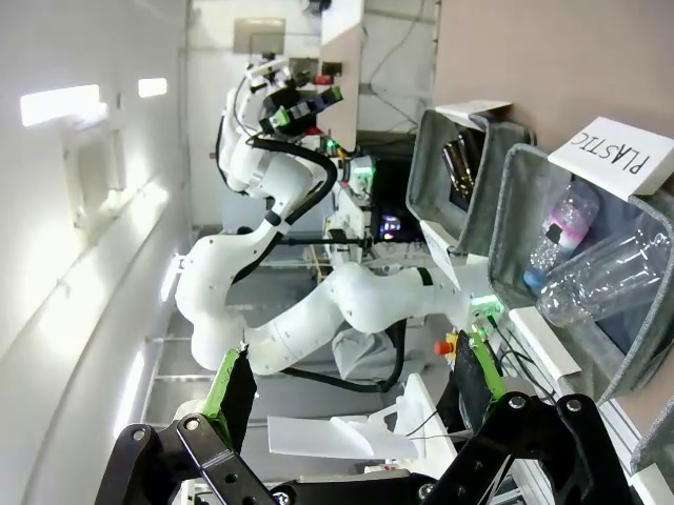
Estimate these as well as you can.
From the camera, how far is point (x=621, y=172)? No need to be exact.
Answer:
0.3 metres
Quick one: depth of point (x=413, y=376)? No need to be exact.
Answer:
1.2 metres
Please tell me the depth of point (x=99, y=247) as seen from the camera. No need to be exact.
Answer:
2.6 metres
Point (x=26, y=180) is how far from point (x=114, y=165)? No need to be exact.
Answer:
1.3 metres
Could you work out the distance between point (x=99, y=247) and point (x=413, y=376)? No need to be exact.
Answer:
2.5 metres
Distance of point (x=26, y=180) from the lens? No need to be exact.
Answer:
1.6 metres
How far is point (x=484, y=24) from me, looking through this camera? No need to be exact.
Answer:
0.6 metres
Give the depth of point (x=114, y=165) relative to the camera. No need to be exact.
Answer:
2.9 metres
